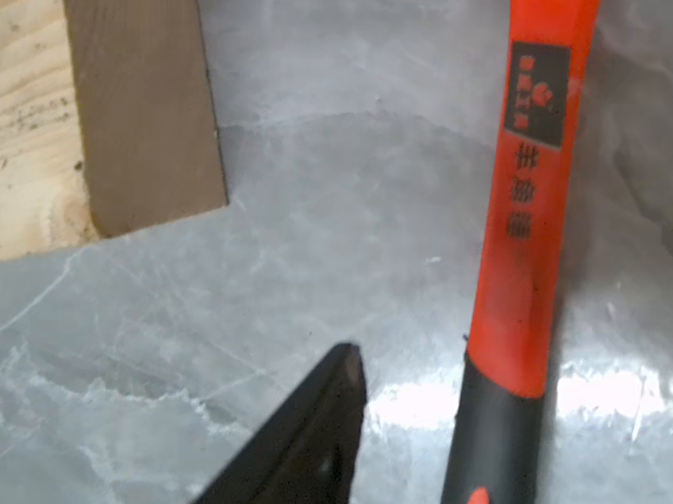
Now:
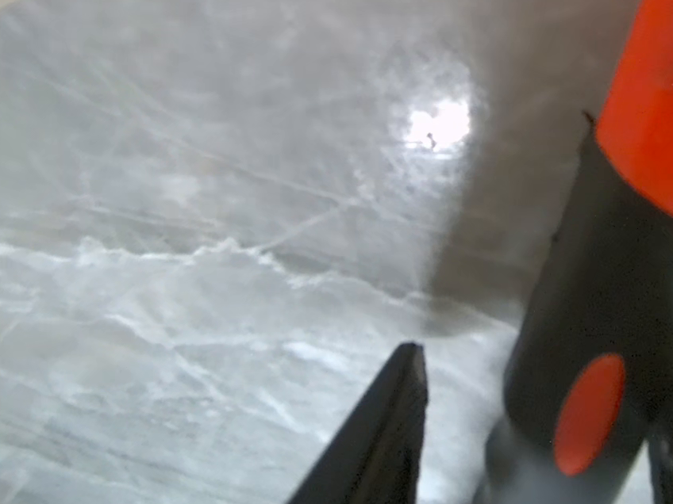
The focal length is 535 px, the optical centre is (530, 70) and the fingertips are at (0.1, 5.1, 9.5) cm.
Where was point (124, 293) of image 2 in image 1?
[99, 427]
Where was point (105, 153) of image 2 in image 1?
[138, 319]
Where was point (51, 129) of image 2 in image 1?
[115, 300]
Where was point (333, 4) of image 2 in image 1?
[283, 253]
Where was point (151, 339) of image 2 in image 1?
[99, 473]
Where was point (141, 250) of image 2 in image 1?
[127, 392]
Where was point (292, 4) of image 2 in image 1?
[264, 250]
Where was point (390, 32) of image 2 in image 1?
[306, 272]
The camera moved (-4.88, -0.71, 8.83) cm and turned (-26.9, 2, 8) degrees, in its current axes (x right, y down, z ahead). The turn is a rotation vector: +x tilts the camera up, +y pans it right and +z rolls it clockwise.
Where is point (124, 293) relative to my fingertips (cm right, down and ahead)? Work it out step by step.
Same point in image 1: (99, 427)
Lens distortion: small, but non-square pixels can throw off triangulation
Depth by eye: about 11.6 cm
Right of the camera: about -8.8 cm
Down from the camera: about 4.5 cm
Offset = (right, down, depth) - fingertips = (-8.8, 4.5, 11.6) - (0.1, 5.1, 9.5) = (-8.9, -0.6, 2.1) cm
Would closing now pinch that exact spot? no
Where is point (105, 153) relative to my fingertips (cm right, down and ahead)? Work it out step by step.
Same point in image 1: (138, 319)
Lens distortion: small, but non-square pixels can throw off triangulation
Depth by eye: about 9.8 cm
Right of the camera = (x - centre x) * depth / focal length = (105 - 530) * 9.8 / 535 = -7.8 cm
Down from the camera = (y - centre y) * depth / focal length = (153 - 70) * 9.8 / 535 = 1.5 cm
Offset = (right, down, depth) - fingertips = (-7.8, 1.5, 9.8) - (0.1, 5.1, 9.5) = (-7.9, -3.6, 0.3) cm
Would closing now pinch that exact spot? no
